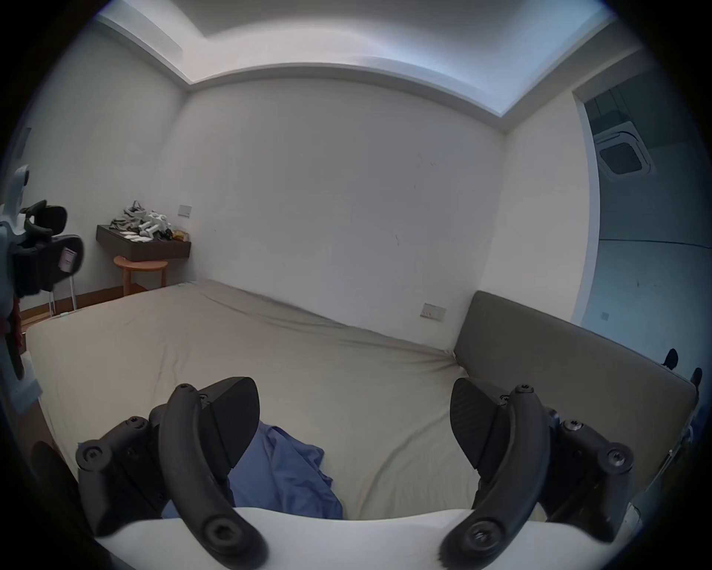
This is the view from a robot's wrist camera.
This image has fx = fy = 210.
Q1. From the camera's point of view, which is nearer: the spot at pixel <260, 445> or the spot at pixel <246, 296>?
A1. spot at pixel <260, 445>

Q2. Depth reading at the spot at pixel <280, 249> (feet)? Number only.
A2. 4.5

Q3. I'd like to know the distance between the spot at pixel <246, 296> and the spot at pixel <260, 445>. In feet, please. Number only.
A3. 3.7

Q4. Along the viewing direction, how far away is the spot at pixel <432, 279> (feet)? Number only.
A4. 4.5

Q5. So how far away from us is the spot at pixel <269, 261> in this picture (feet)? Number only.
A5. 4.6

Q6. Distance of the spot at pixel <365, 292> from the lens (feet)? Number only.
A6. 4.6

